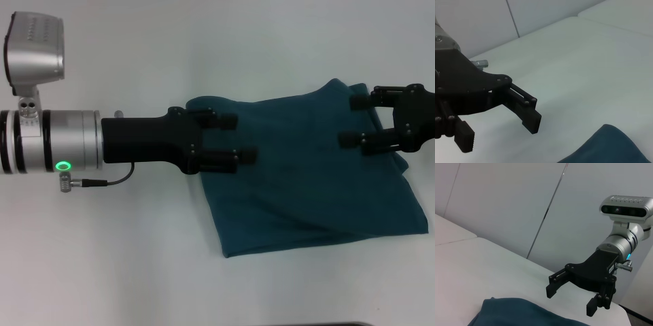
Say which is nearer to the lens: pixel x=531, y=104 or pixel x=583, y=6. Reply in plain English.
Pixel x=531, y=104 is closer.
Compute the norm of the vector from pixel x=442, y=82 to pixel x=583, y=6. Reply in plain English.
About 0.720 m apart.
Of the two, pixel x=509, y=54 and pixel x=647, y=34, which is closest to the camera? Reply in plain English.
Closer: pixel x=647, y=34
If you stretched a string from pixel x=647, y=34 straight to pixel x=515, y=34, how long would it be? Reply in plain English.
The distance is about 0.391 m.
Check whether pixel x=442, y=82 lies at a greater depth than pixel x=515, y=34.
no
Has pixel x=473, y=89 got more than 0.44 m of space between it and the camera?
no
